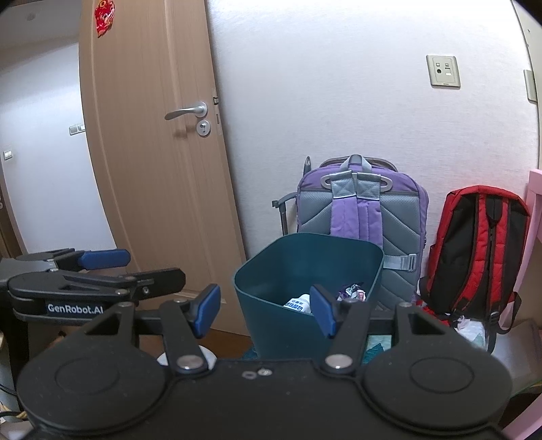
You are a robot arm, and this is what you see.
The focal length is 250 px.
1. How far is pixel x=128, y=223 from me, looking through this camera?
About 110.5 cm.
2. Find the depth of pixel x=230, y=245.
About 94.6 cm.
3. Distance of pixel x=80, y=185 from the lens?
About 187.1 cm.
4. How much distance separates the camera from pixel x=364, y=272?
About 47.3 cm.
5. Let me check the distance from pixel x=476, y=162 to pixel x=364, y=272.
About 43.4 cm.
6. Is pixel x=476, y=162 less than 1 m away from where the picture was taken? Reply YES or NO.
YES.
